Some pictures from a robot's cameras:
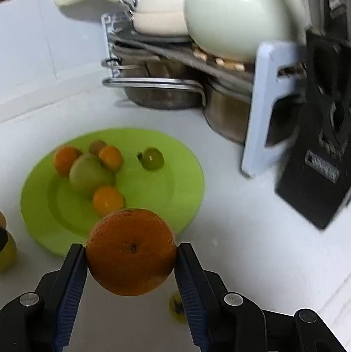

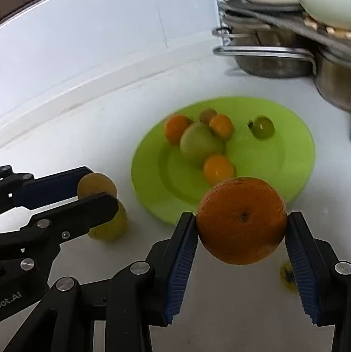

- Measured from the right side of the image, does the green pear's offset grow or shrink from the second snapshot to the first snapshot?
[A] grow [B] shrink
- A
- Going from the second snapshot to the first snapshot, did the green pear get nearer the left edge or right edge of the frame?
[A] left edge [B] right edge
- A
